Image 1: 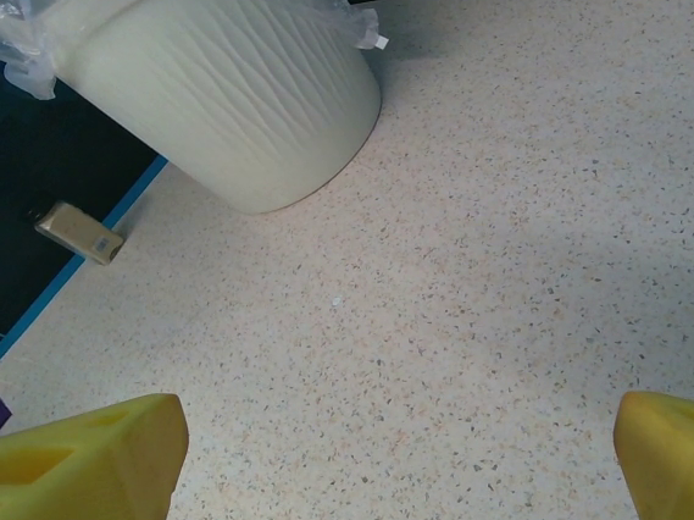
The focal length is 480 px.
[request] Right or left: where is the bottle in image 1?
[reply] Left.
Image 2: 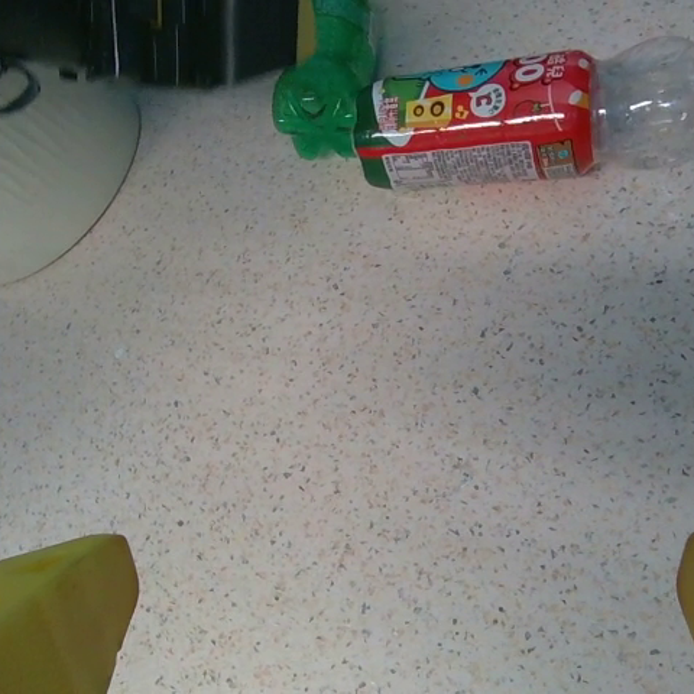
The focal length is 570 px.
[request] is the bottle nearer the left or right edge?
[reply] Right.
